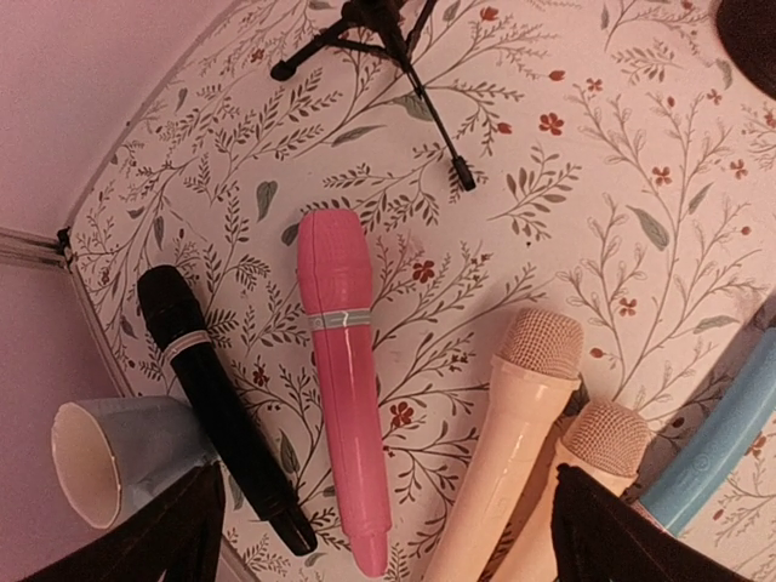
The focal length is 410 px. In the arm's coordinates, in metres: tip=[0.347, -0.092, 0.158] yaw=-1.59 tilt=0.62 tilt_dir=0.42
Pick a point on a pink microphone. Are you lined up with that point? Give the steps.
Pink microphone: pixel (335, 269)
Where the gripper would land if lowered straight down: (461, 399)
Gap right in the image ≈ -0.063 m
Gap up in the image ≈ 0.076 m
Image right, in the arm's axes = (cos(yaw), sin(yaw)) = (cos(-1.59), sin(-1.59)) = (-0.019, -1.000)
Image up, in the arm's axes = (-sin(yaw), cos(yaw)) = (1.000, -0.019)
Move = gap right × image right + gap up × image up = -0.063 × (-0.019, -1.000) + 0.076 × (1.000, -0.019) = (0.077, 0.062) m
Target = tip + move = (0.347, -0.092) + (0.077, 0.062) = (0.424, -0.030) m
Length of the move = √(0.077² + 0.062²) = 0.099 m
Lined up (within 0.02 m)? 0.099 ≥ 0.02, so no
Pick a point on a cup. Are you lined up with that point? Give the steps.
Cup: pixel (119, 449)
Where the gripper would land if lowered straight down: (461, 399)
Gap right in the image ≈ -0.173 m
Gap up in the image ≈ -0.029 m
Image right, in the arm's axes = (cos(yaw), sin(yaw)) = (cos(-1.59), sin(-1.59)) = (-0.019, -1.000)
Image up, in the arm's axes = (-sin(yaw), cos(yaw)) = (1.000, -0.019)
Move = gap right × image right + gap up × image up = -0.173 × (-0.019, -1.000) + (-0.029) × (1.000, -0.019) = (-0.026, 0.174) m
Target = tip + move = (0.347, -0.092) + (-0.026, 0.174) = (0.321, 0.082) m
Length of the move = √((-0.026)² + 0.174²) = 0.176 m
Lined up (within 0.02 m)? 0.176 ≥ 0.02, so no
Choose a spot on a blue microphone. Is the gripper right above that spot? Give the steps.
Blue microphone: pixel (705, 463)
Where the gripper would land if lowered straight down: (461, 399)
Gap right in the image ≈ 0.144 m
Gap up in the image ≈ -0.036 m
Image right, in the arm's axes = (cos(yaw), sin(yaw)) = (cos(-1.59), sin(-1.59)) = (-0.019, -1.000)
Image up, in the arm's axes = (-sin(yaw), cos(yaw)) = (1.000, -0.019)
Move = gap right × image right + gap up × image up = 0.144 × (-0.019, -1.000) + (-0.036) × (1.000, -0.019) = (-0.039, -0.143) m
Target = tip + move = (0.347, -0.092) + (-0.039, -0.143) = (0.308, -0.235) m
Length of the move = √((-0.039)² + (-0.143)²) = 0.148 m
Lined up (within 0.02 m)? 0.148 ≥ 0.02, so no
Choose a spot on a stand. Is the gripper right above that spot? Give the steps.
Stand: pixel (376, 15)
Where the gripper would land if lowered straight down: (461, 399)
Gap right in the image ≈ -0.029 m
Gap up in the image ≈ 0.219 m
Image right, in the arm's axes = (cos(yaw), sin(yaw)) = (cos(-1.59), sin(-1.59)) = (-0.019, -1.000)
Image up, in the arm's axes = (-sin(yaw), cos(yaw)) = (1.000, -0.019)
Move = gap right × image right + gap up × image up = -0.029 × (-0.019, -1.000) + 0.219 × (1.000, -0.019) = (0.220, 0.025) m
Target = tip + move = (0.347, -0.092) + (0.220, 0.025) = (0.567, -0.067) m
Length of the move = √(0.220² + 0.025²) = 0.221 m
Lined up (within 0.02 m)? 0.221 ≥ 0.02, so no
